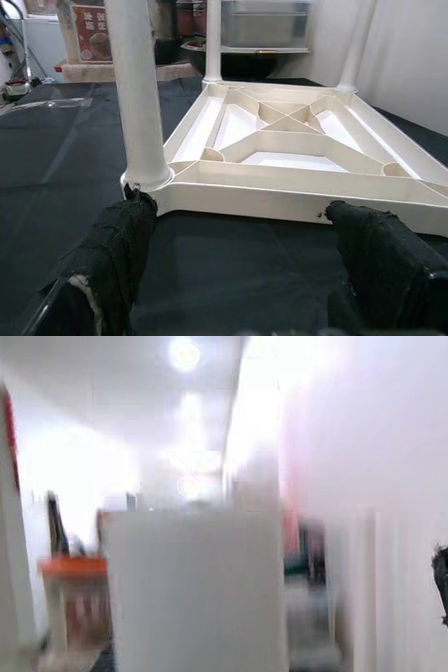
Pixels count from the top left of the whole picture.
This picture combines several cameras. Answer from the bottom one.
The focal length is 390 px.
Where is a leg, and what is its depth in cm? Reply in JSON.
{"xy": [202, 645], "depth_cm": 6.1}
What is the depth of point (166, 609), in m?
0.060
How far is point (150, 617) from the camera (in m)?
0.061
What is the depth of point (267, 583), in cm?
6.1
